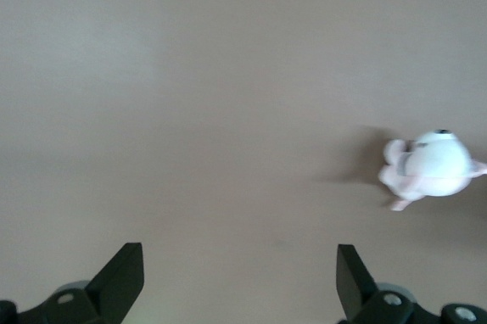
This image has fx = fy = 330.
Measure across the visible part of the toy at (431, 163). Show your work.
Physical size ≈ 17.5 cm
Opposite edges: (380, 180), (468, 152)
Size in the image = √((468 - 380)² + (180 - 152)²) = 92 px
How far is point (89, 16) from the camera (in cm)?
58.1
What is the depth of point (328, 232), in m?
0.689
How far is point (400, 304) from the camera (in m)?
0.101
